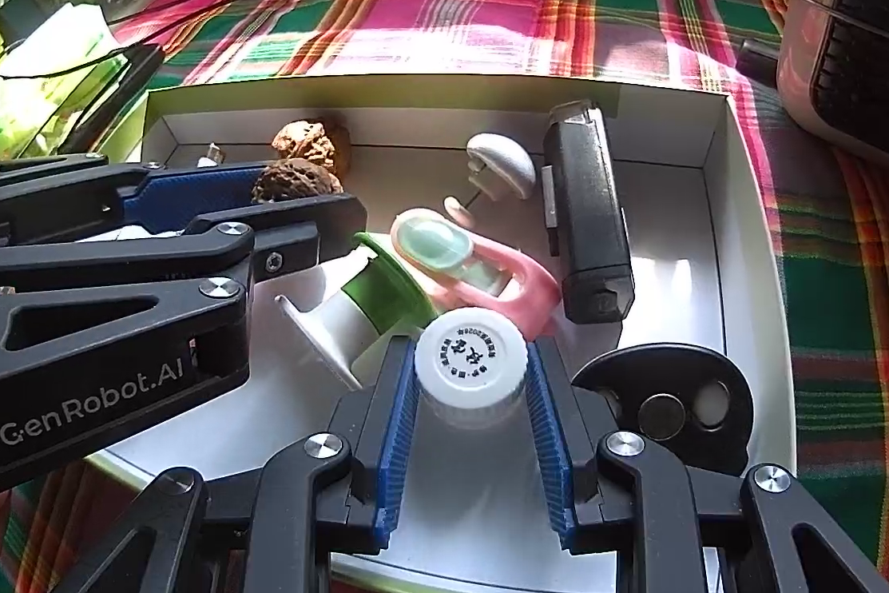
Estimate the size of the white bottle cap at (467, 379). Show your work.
Physical size ≈ 2.9 cm
Opposite edges: (459, 426), (480, 308)
Size in the image = √((480 − 459)² + (426 − 308)²) = 120 px
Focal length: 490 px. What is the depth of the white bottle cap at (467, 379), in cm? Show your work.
Distance = focal length × physical size ÷ size in the image = 490 × 2.9 ÷ 120 = 11.8 cm
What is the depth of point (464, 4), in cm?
26.0
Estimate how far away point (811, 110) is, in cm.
15.9
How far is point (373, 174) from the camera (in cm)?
18.3
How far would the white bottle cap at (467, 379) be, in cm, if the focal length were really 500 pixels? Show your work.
Distance = focal length × physical size ÷ size in the image = 500 × 2.9 ÷ 120 = 12.1 cm
